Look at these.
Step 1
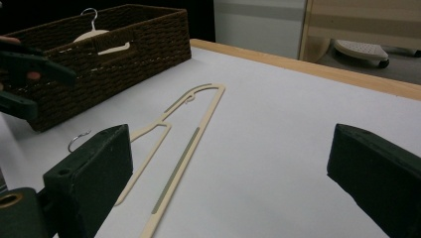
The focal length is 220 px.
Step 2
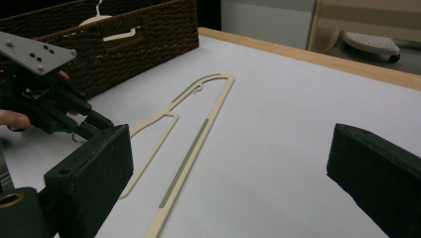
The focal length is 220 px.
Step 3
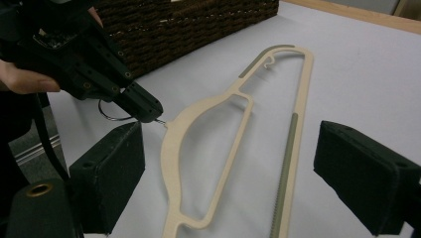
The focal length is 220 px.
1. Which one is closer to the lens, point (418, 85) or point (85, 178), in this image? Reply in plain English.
Point (85, 178) is in front.
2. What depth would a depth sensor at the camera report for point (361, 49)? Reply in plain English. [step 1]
Looks like 62.2 inches.
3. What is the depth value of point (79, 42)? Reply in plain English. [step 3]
7.2 inches.
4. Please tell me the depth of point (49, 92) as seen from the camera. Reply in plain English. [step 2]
Point (49, 92) sits about 11.3 inches away.
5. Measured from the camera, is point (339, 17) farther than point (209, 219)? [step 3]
yes
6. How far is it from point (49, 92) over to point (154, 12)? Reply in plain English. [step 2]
That's roughly 9.7 inches.
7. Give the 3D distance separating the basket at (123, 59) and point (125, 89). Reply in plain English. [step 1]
I get 2.6 inches.
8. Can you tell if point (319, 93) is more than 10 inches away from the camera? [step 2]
yes
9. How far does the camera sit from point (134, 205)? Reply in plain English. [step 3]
Point (134, 205) sits about 7.7 inches away.
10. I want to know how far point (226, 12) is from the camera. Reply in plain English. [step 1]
Roughly 62.1 inches.
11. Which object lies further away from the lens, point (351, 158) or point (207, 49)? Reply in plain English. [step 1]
That would be point (207, 49).
